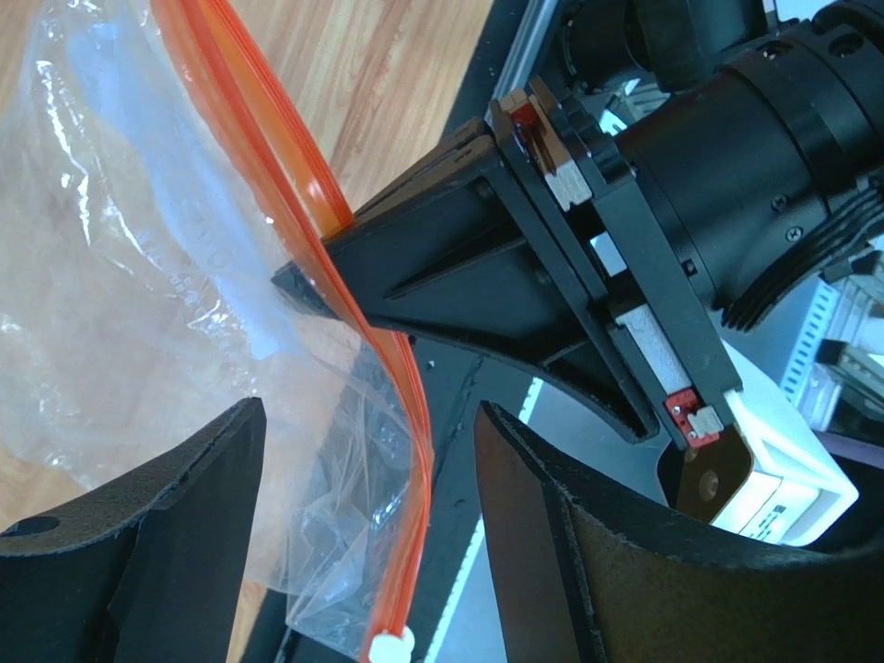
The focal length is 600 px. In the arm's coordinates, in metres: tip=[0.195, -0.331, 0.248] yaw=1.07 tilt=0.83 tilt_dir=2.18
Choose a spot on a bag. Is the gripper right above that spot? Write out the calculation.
Bag: pixel (51, 304)
Going straight down, the gripper lands at: (198, 312)
Offset right in the picture ≈ -0.079 m
Offset up in the picture ≈ 0.008 m
Picture right, in the arm's axes = (cos(yaw), sin(yaw)) = (cos(1.07), sin(1.07)) = (0.480, 0.877)
Picture up, in the arm's axes = (-sin(yaw), cos(yaw)) = (-0.877, 0.480)
Move = offset right · picture right + offset up · picture up = -0.079 · (0.480, 0.877) + 0.008 · (-0.877, 0.480) = (-0.045, -0.065) m
New position = tip + move = (0.195, -0.331) + (-0.045, -0.065) = (0.150, -0.396) m
Distance to move = √((-0.045)² + (-0.065)²) = 0.079 m
Lined up (within 0.02 m)? 0.079 ≥ 0.02, so no
